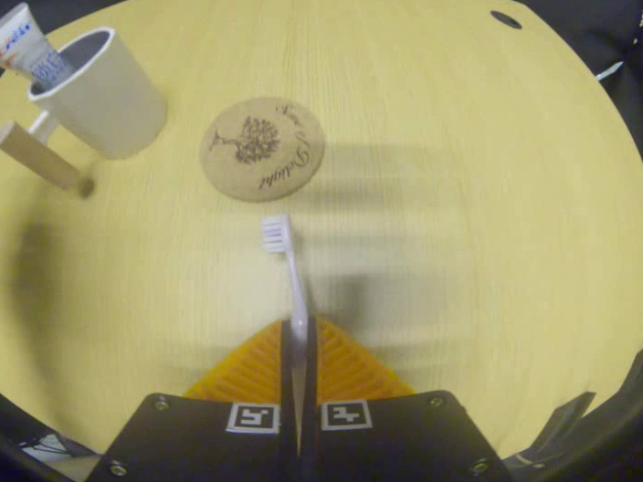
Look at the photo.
Suppose the white cup gets nudged to the right in the picture; would it end up more centred? yes
Which side of the white cup would you tap to send it away from the middle of the picture, left or right? right
